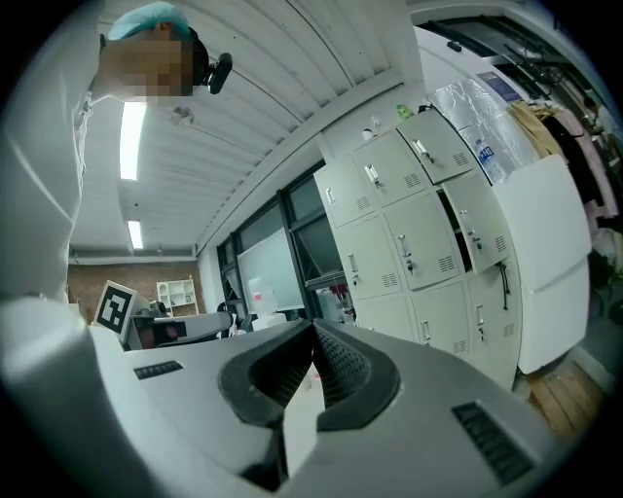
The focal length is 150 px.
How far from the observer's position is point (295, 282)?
209.1 cm

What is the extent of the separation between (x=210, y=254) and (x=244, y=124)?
3.262 m

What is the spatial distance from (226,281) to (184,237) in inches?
63.81

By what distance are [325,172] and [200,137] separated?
1.580 metres

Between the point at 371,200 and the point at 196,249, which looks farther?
the point at 196,249

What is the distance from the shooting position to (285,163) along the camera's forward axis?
1784 mm

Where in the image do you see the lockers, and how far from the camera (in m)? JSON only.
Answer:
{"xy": [408, 224], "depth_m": 0.653}

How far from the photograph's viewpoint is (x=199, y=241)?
3.547m

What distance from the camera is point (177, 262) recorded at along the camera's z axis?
3313mm

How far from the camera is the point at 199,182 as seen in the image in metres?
1.803

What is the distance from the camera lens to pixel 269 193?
2.240 meters

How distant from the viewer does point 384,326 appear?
0.710 meters

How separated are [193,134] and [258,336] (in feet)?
6.922

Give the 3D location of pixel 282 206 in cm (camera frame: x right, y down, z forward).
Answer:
(-44.2, -62.5, 212.9)

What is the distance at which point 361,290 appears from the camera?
31.29 inches

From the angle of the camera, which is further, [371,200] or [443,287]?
[371,200]

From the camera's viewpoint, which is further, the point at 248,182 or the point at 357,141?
the point at 248,182

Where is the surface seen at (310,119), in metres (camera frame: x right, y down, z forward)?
(-0.027, -1.557, 1.431)
